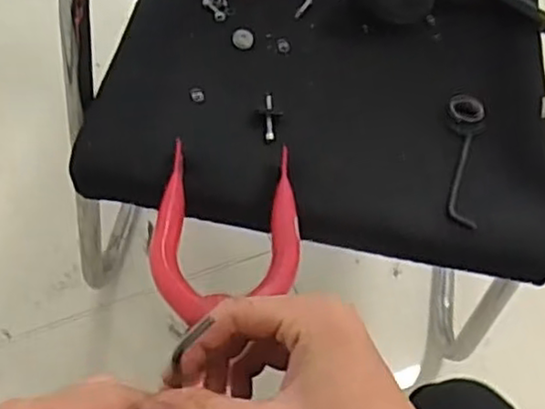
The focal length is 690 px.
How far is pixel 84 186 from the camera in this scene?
66.2 cm

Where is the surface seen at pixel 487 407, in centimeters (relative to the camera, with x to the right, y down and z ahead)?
(17.3, 16.4, 56.5)

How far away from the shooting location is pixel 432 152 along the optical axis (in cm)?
67.3

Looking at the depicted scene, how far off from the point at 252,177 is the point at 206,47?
0.159 metres

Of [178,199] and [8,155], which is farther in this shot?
[8,155]

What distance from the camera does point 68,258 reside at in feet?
3.537

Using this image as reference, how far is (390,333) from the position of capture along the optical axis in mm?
1105

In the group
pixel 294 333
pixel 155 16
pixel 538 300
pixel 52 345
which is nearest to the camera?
pixel 294 333

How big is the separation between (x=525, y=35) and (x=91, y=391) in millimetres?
681

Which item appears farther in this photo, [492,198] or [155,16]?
[155,16]

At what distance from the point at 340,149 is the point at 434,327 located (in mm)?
517

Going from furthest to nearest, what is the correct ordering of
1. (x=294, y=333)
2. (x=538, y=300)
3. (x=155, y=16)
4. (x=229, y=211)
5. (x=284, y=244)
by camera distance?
(x=538, y=300) > (x=155, y=16) > (x=229, y=211) > (x=284, y=244) > (x=294, y=333)

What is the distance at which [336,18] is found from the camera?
0.776 meters

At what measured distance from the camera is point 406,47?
740 mm

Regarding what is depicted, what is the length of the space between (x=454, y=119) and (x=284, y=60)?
7.27 inches

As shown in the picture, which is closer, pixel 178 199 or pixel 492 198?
pixel 178 199

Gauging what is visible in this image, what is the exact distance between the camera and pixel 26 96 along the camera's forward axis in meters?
1.173

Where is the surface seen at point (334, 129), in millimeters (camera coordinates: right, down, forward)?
(60, -73, 675)

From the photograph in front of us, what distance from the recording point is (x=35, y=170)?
1.129 metres

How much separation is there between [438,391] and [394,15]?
38.7 cm

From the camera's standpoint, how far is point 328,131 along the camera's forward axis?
67.4 cm

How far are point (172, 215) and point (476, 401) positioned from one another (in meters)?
0.293

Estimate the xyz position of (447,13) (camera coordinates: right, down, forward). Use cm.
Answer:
(20.4, -22.2, 81.3)
